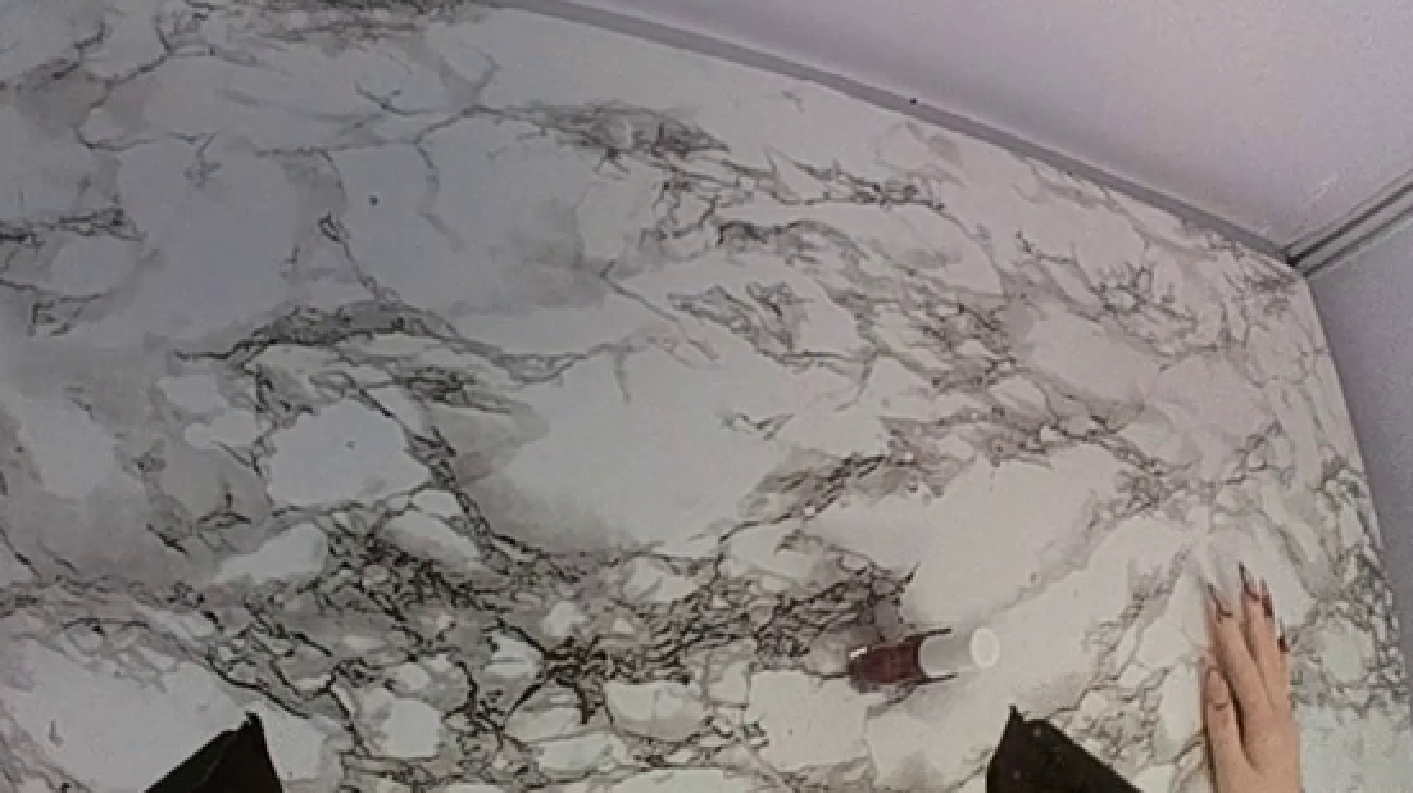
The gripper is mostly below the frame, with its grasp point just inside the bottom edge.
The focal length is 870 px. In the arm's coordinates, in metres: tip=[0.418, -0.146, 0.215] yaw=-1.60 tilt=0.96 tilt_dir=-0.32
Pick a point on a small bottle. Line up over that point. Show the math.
Small bottle: pixel (932, 655)
Where the gripper would land: (407, 753)
Gap right in the picture ≈ 0.209 m
Gap up in the picture ≈ 0.035 m
Picture right, in the arm's axes = (cos(yaw), sin(yaw)) = (cos(-1.60), sin(-1.60)) = (-0.029, -1.000)
Picture up, in the arm's axes = (-sin(yaw), cos(yaw)) = (1.000, -0.029)
Move = gap right * picture right + gap up * picture up = 0.209 * (-0.029, -1.000) + 0.035 * (1.000, -0.029) = (0.029, -0.210) m
New position = tip + move = (0.418, -0.146) + (0.029, -0.210) = (0.447, -0.356) m
Length of the move = sqrt(0.029^2 + (-0.210)^2) = 0.212 m
Lined up to begin with (within 0.02 m)? 0.212 >= 0.02, so no
